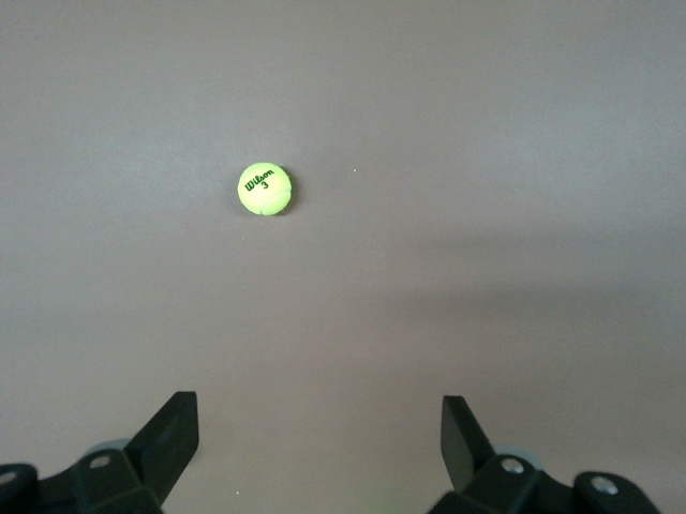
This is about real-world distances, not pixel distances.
From the spot at column 426, row 331 to the spot at column 427, row 386 it is 86mm.
Looking through the camera, the spot at column 217, row 304 is about 601mm away.
The spot at column 427, row 386 sits 624mm from the camera.
Along the camera's viewing axis, the spot at column 461, row 48 is 550mm out.
The spot at column 426, row 331 has a depth from the camera of 610mm.
